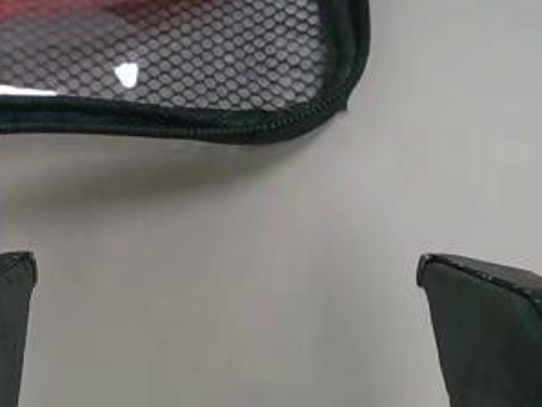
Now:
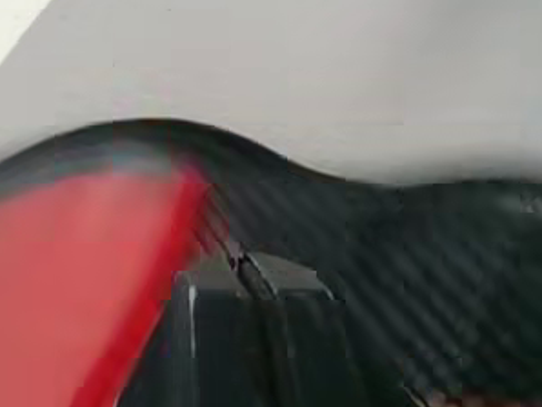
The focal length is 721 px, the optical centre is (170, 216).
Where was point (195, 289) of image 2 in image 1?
on the gripper
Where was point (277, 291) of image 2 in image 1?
on the gripper
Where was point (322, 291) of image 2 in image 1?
on the gripper
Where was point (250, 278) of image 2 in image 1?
on the gripper
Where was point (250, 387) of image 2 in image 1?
on the gripper
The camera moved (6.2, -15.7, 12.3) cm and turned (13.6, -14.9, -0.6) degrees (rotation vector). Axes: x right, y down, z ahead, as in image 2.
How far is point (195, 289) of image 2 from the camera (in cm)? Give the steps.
Match in image 1: it moves with the camera, so can't triangulate
Estimated depth: about 7.5 cm
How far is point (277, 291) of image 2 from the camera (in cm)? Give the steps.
Match in image 1: it moves with the camera, so can't triangulate
Estimated depth: about 7.6 cm
